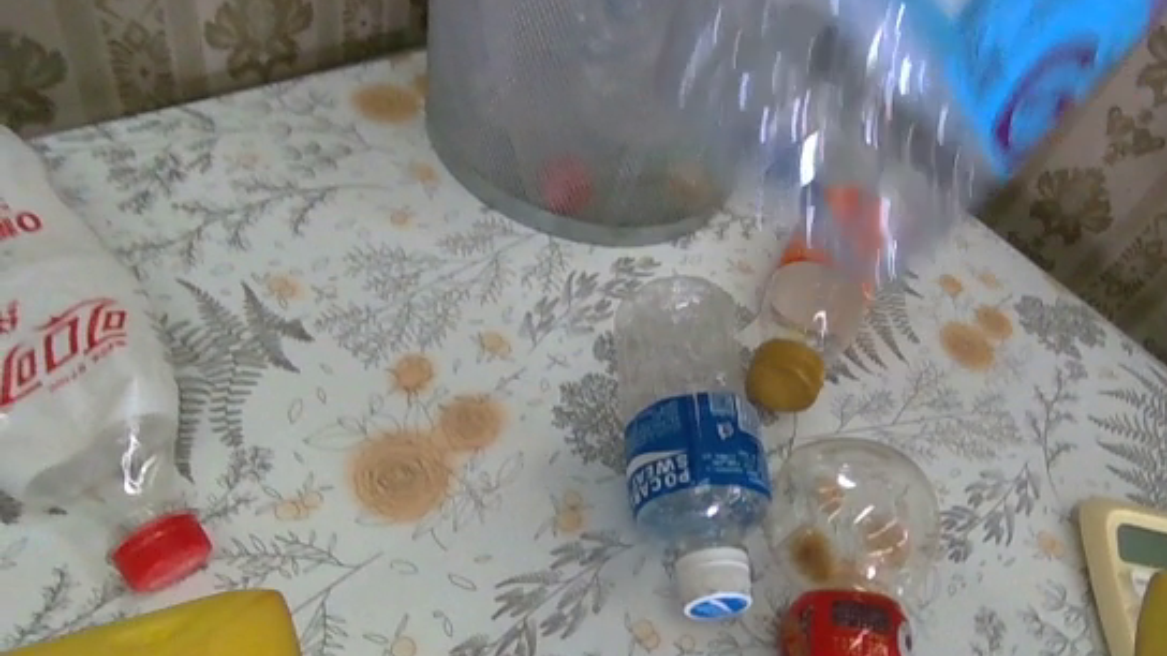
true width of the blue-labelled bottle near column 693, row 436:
6.0 cm
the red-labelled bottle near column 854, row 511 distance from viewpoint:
37.5 cm
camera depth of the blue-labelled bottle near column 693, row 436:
36.4 cm
